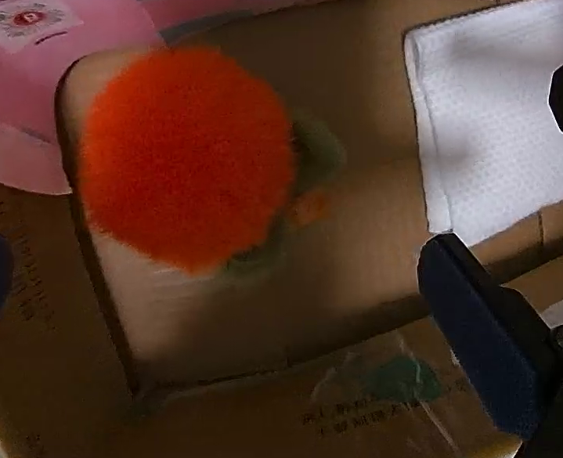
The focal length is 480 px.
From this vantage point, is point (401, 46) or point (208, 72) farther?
point (401, 46)

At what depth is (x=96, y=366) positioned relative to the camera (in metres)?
0.181

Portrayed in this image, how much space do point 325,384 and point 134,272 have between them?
0.092 m

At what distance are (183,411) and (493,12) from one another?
0.720 ft

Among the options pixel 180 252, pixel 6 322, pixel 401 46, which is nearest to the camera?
pixel 6 322

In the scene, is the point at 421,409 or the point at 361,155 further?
the point at 361,155

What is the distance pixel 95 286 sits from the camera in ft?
0.643

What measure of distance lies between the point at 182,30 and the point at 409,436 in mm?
172

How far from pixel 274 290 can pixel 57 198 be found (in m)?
0.098

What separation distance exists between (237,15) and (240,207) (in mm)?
77

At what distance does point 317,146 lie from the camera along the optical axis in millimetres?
188

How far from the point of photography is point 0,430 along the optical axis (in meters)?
0.114

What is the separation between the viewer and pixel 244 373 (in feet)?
0.696

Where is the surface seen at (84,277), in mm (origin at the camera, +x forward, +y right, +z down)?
(190, -81, 23)

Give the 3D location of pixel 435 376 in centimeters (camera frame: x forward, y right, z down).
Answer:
(17.6, 6.0, 6.0)

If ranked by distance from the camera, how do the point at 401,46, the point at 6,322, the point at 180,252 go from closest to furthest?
the point at 6,322, the point at 180,252, the point at 401,46

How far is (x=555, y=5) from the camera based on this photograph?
0.187 m

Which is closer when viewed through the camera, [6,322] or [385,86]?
[6,322]

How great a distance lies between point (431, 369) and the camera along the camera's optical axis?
0.181 meters

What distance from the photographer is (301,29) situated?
18.5 centimetres

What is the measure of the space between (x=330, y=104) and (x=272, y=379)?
12.1 cm

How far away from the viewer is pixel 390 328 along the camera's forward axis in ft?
0.713

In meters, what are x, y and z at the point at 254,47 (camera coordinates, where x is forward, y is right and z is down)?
(0.184, -0.010, -0.073)
